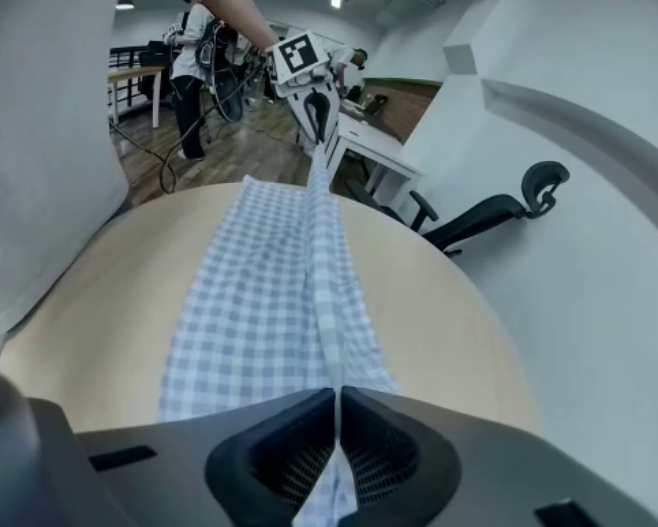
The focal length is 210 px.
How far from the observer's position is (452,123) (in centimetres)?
112.1

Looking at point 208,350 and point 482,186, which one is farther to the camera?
point 482,186

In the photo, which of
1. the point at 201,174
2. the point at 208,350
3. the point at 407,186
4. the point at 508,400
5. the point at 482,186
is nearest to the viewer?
the point at 208,350

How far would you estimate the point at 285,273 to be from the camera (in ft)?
1.00

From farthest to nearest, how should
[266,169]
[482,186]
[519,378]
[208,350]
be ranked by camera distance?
[266,169] > [482,186] > [519,378] > [208,350]

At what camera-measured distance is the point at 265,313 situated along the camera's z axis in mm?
253

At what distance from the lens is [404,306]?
0.35 meters

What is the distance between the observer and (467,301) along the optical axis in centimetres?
45.4

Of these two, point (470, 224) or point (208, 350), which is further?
point (470, 224)

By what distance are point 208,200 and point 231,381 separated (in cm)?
31.7

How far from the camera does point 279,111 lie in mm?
3969

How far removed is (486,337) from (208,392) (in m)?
0.54

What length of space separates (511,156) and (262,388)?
1.37m

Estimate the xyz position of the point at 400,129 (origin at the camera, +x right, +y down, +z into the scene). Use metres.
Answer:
(0.802, -1.568, 2.132)

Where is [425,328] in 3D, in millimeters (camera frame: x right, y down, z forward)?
(172, 114, 338)

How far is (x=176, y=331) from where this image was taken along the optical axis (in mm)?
199

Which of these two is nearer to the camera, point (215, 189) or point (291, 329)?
point (291, 329)

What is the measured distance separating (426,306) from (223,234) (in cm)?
38.9

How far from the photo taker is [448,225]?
0.63 m

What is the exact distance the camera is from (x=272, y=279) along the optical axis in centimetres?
29.1

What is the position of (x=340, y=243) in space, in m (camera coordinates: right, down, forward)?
(0.022, -0.038, 0.395)

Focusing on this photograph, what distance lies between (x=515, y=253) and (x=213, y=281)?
107.4 centimetres

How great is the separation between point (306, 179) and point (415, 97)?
159.3 cm
